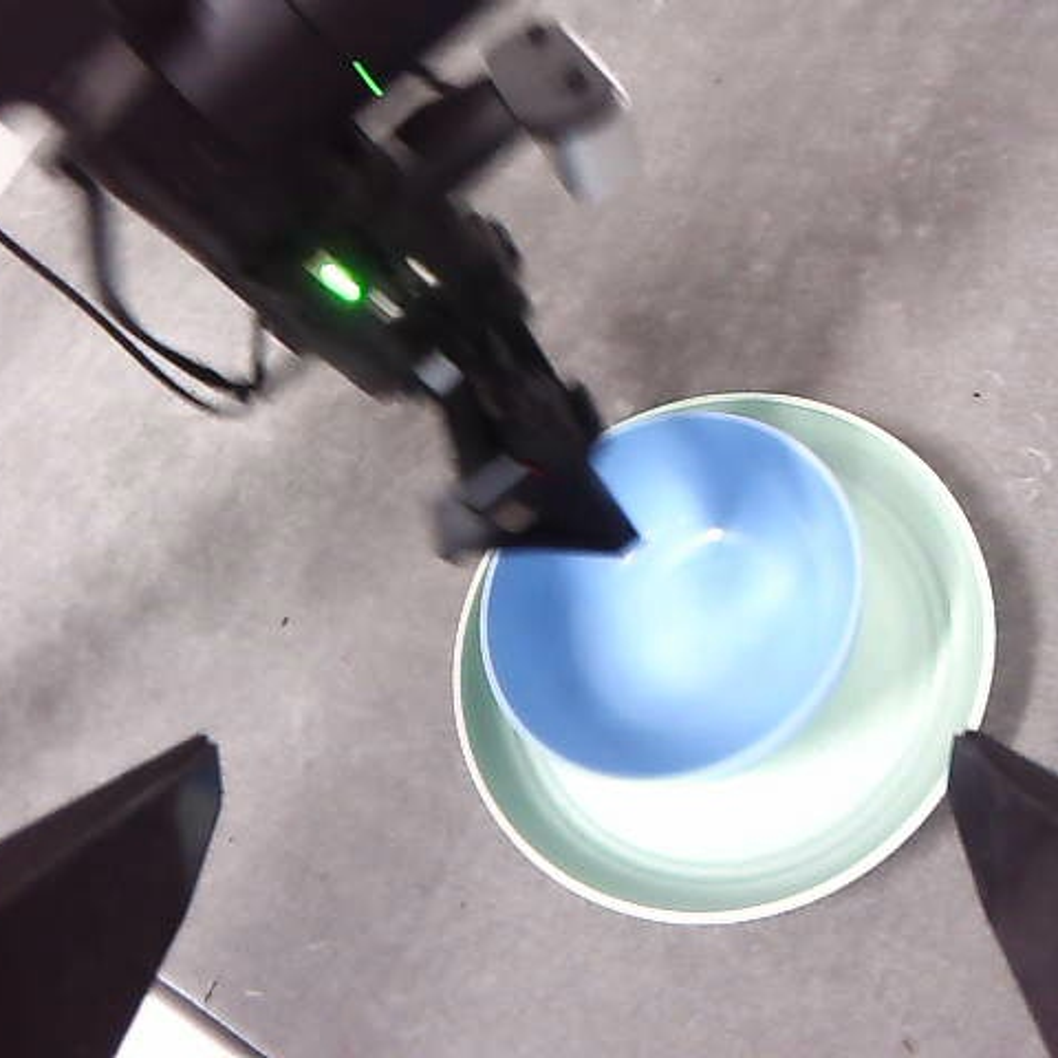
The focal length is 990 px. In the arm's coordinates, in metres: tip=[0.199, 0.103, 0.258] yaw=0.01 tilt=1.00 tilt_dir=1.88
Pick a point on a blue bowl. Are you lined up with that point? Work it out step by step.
Blue bowl: at (677, 607)
Spot straight below the gripper: (905, 1003)
Error right in the image ≈ -0.061 m
Error up in the image ≈ 0.142 m
Image right, in the arm's axes = (cos(yaw), sin(yaw)) = (cos(0.01), sin(0.01)) = (1.000, 0.010)
Image up, in the arm's axes = (-sin(yaw), cos(yaw)) = (-0.010, 1.000)
Move = error right × image right + error up × image up = -0.061 × (1.000, 0.010) + 0.142 × (-0.010, 1.000) = (-0.062, 0.141) m
Target = tip + move = (0.199, 0.103) + (-0.062, 0.141) = (0.137, 0.244) m
Distance to move = √((-0.062)² + 0.141²) = 0.154 m
Lined up (within 0.02 m)? 0.154 ≥ 0.02, so no
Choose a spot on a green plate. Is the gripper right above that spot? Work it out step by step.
Green plate: at (900, 706)
Spot straight below the gripper: (905, 1003)
Error right in the image ≈ 0.015 m
Error up in the image ≈ 0.091 m
Image right, in the arm's axes = (cos(yaw), sin(yaw)) = (cos(0.01), sin(0.01)) = (1.000, 0.010)
Image up, in the arm's axes = (-sin(yaw), cos(yaw)) = (-0.010, 1.000)
Move = error right × image right + error up × image up = 0.015 × (1.000, 0.010) + 0.091 × (-0.010, 1.000) = (0.014, 0.091) m
Target = tip + move = (0.199, 0.103) + (0.014, 0.091) = (0.213, 0.194) m
Distance to move = √(0.014² + 0.091²) = 0.092 m
Lined up (within 0.02 m)? 0.092 ≥ 0.02, so no
